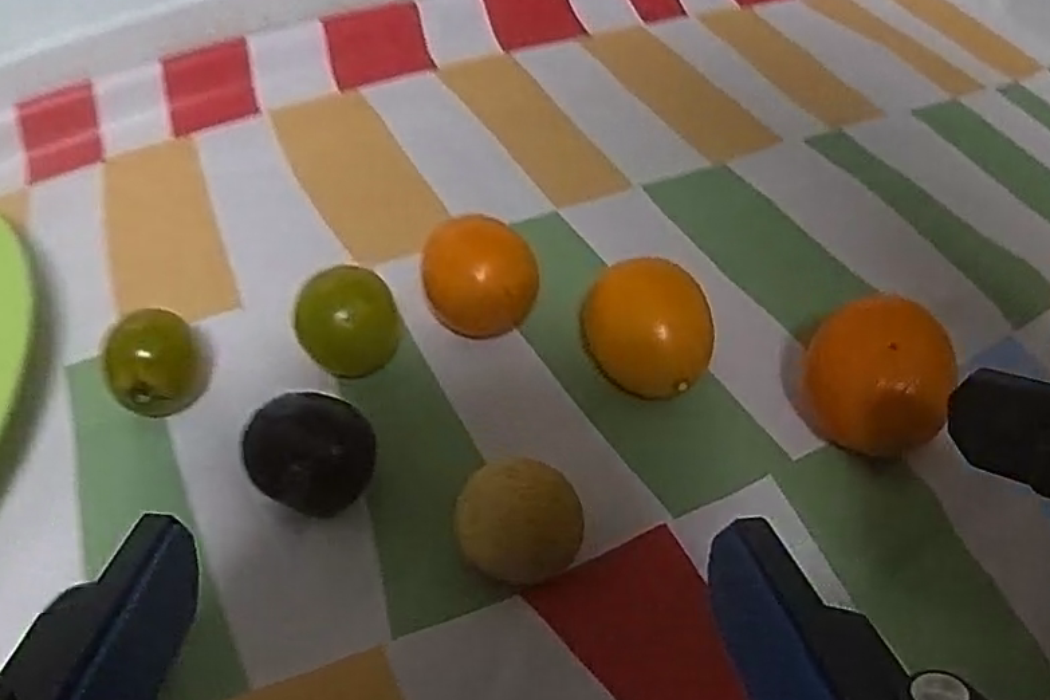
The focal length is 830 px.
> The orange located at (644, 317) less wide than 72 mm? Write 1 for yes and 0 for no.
1
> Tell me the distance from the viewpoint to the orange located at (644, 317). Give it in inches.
7.7 in
